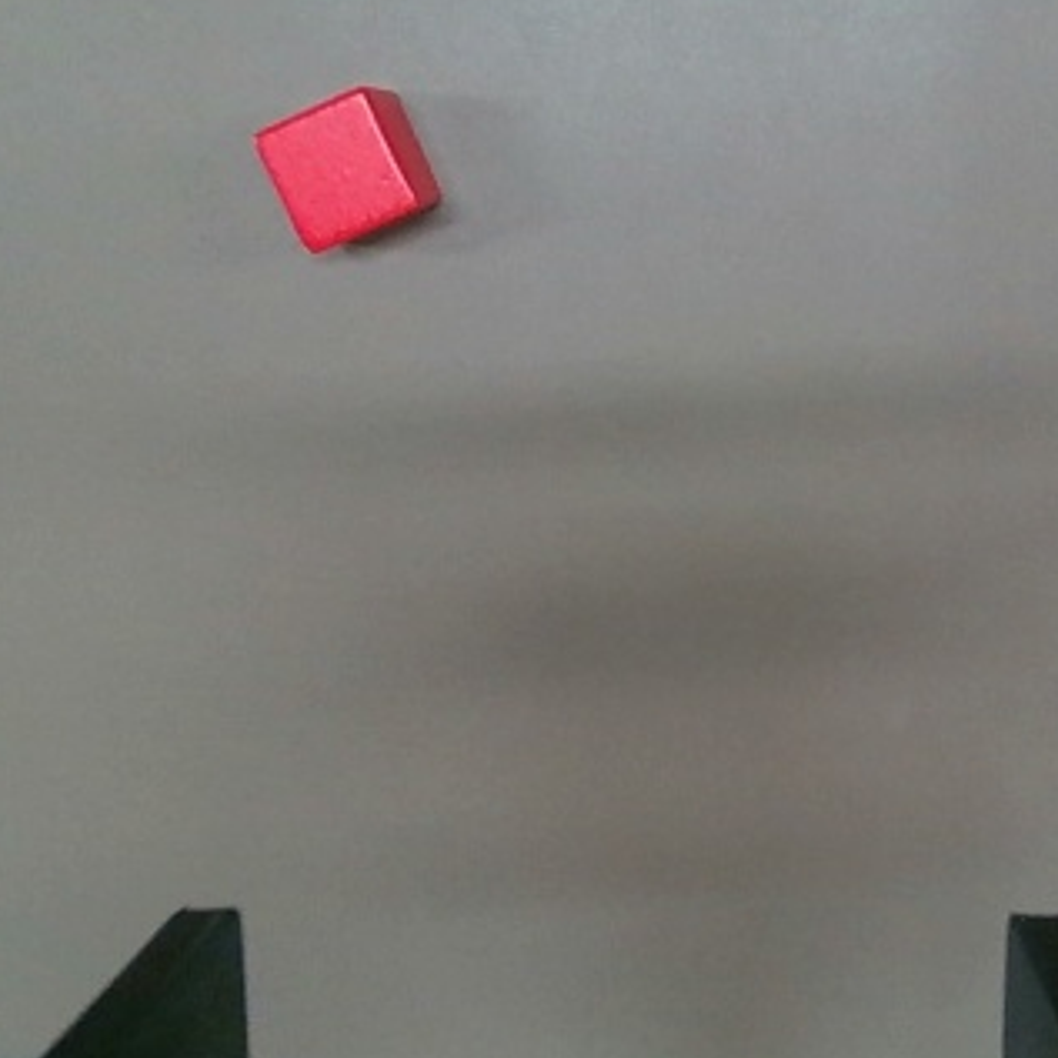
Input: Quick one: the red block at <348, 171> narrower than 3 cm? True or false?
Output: False.
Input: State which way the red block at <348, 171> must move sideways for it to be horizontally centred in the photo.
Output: right
